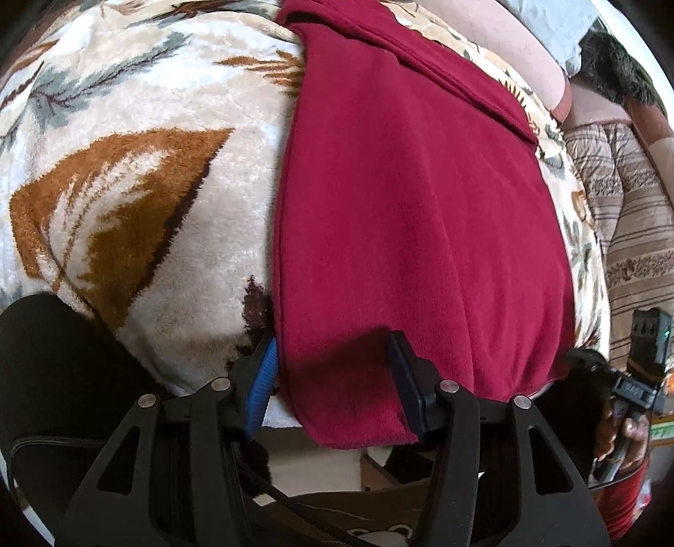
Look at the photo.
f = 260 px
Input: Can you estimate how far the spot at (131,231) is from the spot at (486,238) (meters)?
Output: 0.216 meters.
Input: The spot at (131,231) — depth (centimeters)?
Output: 9.0 centimeters.
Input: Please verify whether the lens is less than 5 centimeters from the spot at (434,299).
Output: Nope.
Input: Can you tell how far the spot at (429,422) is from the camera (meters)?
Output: 0.063 meters.
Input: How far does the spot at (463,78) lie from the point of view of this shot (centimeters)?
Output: 23.3 centimeters.
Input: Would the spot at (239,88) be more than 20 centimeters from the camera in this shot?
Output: Nope.
